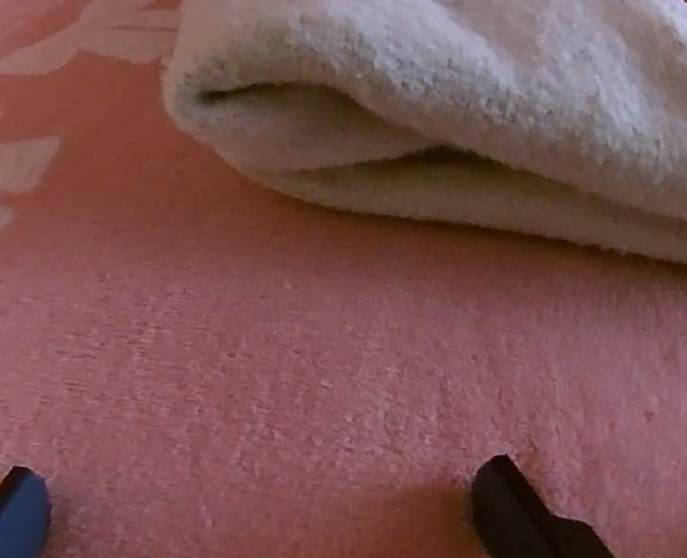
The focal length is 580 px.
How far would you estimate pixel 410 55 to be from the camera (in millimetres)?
136

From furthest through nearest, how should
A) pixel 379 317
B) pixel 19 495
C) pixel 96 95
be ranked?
pixel 96 95, pixel 379 317, pixel 19 495

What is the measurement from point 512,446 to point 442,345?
3.2 cm

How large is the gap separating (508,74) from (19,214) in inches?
6.08

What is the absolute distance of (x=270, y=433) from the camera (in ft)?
0.407

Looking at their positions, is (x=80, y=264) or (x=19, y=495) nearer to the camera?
(x=19, y=495)

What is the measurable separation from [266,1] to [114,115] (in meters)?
0.102

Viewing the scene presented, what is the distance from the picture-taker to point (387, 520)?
11.3 centimetres

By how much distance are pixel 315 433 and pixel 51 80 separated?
20.6 centimetres

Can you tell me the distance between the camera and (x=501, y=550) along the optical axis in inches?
3.87

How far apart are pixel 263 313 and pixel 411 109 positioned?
0.065 m

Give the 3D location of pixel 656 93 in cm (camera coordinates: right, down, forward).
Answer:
(9.9, -5.7, 15.3)

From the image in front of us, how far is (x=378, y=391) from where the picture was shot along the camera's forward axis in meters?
0.135

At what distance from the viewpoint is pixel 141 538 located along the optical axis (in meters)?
0.103

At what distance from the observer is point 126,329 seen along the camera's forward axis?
0.139 metres

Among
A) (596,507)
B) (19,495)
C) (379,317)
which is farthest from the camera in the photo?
(379,317)

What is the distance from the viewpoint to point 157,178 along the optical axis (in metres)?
0.182

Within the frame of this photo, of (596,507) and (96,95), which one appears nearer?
(596,507)

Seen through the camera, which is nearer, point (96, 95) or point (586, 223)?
point (586, 223)

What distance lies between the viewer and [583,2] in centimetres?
16.7

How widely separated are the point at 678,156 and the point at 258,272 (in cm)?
13.2

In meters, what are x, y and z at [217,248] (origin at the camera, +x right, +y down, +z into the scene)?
(-0.036, -0.009, 0.162)

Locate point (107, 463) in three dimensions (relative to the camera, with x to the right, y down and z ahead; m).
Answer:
(-0.050, 0.040, 0.113)
